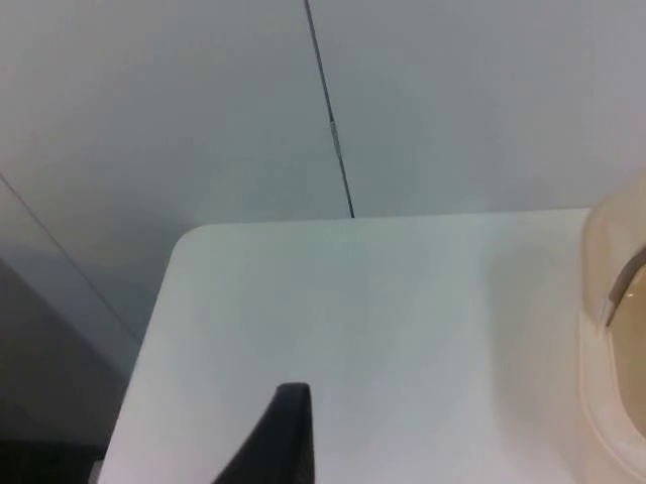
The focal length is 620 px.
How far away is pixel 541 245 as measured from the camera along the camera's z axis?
0.664 metres

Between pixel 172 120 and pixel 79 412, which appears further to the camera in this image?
pixel 79 412

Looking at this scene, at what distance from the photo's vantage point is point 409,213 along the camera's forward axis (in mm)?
712

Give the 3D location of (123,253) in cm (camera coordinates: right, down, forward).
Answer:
(-26.9, 0.1, 82.5)

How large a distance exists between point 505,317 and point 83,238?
531mm

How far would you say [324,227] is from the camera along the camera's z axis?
0.735 m

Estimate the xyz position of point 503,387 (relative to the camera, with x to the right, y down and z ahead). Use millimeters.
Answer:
(161, 123, 568)

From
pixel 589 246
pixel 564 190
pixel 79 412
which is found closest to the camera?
pixel 589 246

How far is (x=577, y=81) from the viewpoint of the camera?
21.45 inches

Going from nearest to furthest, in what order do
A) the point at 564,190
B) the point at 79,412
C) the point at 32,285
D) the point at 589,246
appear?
the point at 589,246 < the point at 564,190 < the point at 32,285 < the point at 79,412

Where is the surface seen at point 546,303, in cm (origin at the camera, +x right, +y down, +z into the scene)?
(21.8, 5.0, 61.8)

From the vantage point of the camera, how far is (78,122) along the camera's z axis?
0.636 meters

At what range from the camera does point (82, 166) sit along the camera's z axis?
690mm

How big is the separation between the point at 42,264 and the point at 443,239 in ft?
1.794

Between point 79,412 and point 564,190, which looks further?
point 79,412

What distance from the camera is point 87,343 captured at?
104.3cm

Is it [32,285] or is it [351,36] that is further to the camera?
[32,285]

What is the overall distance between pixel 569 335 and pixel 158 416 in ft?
1.321

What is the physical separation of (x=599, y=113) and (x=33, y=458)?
1414mm

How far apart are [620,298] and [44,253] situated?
0.708 metres

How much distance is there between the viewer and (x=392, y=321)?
63.4 cm

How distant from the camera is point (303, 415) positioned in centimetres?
10.2

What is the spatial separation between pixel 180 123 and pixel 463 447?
0.409 meters
